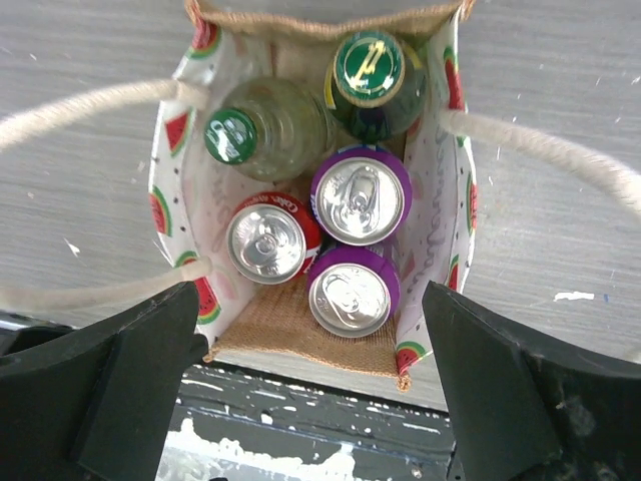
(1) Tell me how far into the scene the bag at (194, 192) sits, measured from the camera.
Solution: 27.3 centimeters
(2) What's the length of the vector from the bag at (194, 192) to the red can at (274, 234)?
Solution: 6.8 centimeters
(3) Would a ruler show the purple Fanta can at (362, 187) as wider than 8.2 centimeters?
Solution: No
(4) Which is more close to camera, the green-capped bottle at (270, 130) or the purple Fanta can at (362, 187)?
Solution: The green-capped bottle
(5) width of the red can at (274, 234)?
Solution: 6.0 centimeters
